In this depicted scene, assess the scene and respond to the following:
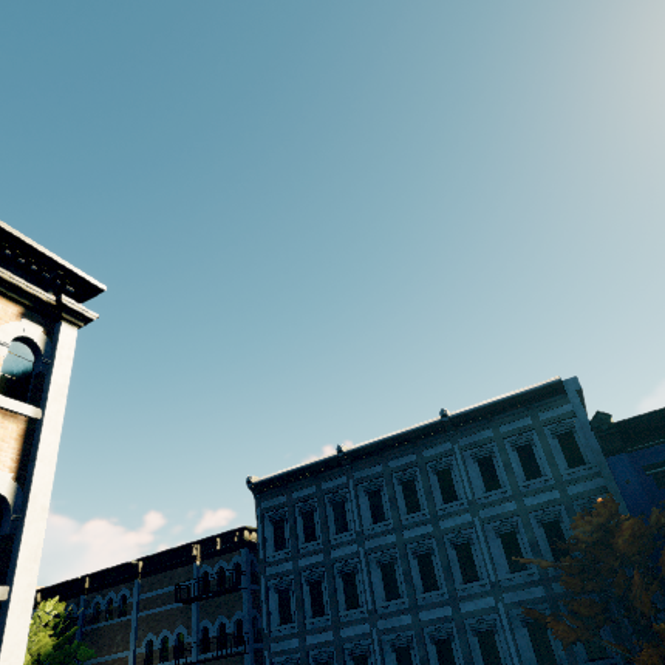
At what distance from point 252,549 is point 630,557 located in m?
17.3

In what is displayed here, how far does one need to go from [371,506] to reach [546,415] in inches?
324

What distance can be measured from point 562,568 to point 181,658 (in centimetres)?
1848

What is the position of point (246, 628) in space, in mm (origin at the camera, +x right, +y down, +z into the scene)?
(-3857, 13560, 21912)

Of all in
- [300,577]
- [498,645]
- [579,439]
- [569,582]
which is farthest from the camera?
[300,577]

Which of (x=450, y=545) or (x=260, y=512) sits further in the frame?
(x=260, y=512)

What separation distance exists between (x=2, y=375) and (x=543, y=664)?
1768 centimetres

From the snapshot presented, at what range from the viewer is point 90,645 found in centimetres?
2588

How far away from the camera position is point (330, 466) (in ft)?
73.6

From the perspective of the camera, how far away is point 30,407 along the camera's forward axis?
755 centimetres

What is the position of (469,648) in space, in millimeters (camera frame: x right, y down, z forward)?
(4849, 11196, 16535)

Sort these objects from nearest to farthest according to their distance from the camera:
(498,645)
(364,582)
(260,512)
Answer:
(498,645) → (364,582) → (260,512)

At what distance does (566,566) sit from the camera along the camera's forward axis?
15.1 m

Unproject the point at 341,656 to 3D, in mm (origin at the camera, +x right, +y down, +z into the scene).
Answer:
(366, 12678, 18497)

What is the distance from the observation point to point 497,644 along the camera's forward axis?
1633 cm

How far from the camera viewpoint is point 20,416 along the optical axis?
7450mm

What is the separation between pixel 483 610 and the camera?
16881 mm

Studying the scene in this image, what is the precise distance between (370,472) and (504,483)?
5815 millimetres

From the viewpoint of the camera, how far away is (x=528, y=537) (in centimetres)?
1728

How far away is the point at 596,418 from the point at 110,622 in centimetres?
2598

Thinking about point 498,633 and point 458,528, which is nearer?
point 498,633

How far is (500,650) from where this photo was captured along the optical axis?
16.2 metres

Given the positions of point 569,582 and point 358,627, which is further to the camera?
point 358,627
